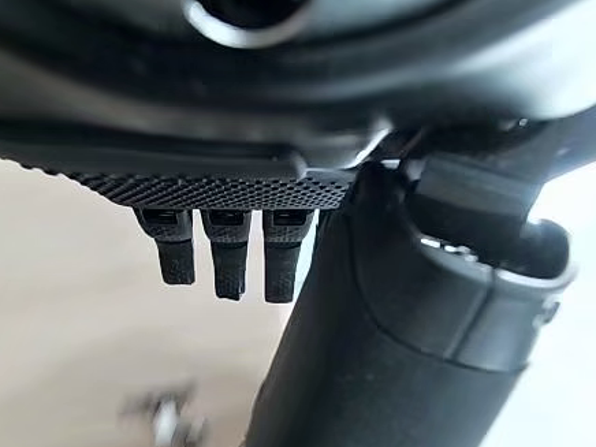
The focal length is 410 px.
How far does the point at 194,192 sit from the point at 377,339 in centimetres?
4.7

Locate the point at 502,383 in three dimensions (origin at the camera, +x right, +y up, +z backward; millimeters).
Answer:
(29, -23, -59)

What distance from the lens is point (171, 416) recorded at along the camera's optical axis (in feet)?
0.930

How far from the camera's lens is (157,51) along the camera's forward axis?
4.7cm

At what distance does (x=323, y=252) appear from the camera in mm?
65

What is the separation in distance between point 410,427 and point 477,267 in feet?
0.086

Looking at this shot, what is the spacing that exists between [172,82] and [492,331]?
5.0 centimetres

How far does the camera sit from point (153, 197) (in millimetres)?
88

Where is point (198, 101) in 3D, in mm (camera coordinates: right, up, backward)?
(-12, 14, -50)

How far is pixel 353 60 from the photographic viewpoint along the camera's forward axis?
0.158ft

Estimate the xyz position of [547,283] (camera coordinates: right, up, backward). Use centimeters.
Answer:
(3.2, -0.8, -5.6)

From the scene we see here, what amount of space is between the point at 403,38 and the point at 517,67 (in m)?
0.013

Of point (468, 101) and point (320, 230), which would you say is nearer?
point (468, 101)

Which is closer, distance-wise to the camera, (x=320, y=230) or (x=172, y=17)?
(x=172, y=17)

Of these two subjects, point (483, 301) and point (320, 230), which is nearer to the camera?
point (483, 301)

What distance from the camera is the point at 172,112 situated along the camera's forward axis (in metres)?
0.051

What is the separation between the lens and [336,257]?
62mm

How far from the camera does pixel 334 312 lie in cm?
6.1

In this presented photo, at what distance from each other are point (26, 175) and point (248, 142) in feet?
0.670

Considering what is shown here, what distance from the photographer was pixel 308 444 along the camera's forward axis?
0.213ft
